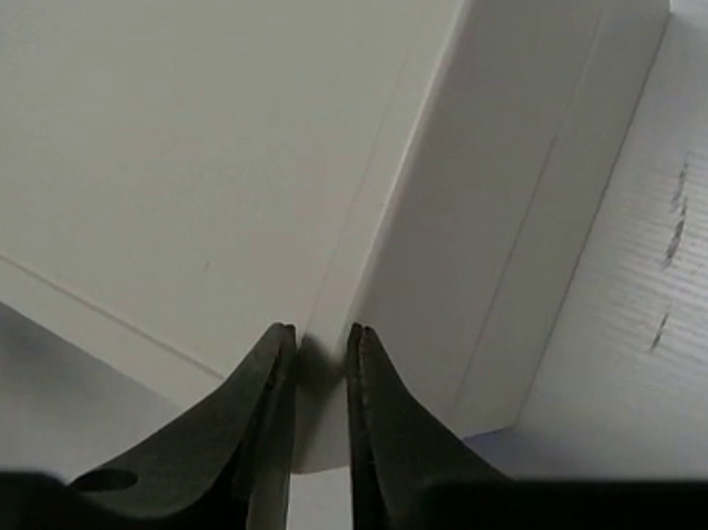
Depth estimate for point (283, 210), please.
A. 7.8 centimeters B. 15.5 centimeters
B
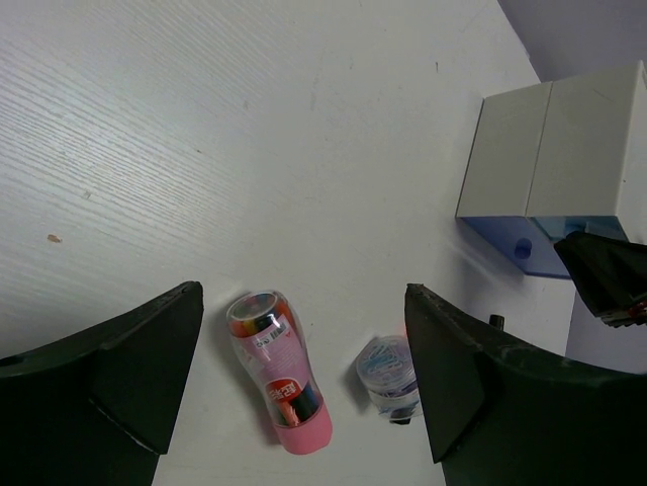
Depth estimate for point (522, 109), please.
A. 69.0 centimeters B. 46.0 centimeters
B
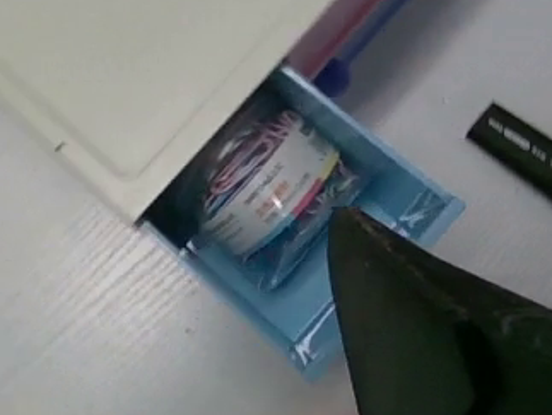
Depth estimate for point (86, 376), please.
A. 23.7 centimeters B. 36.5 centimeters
B
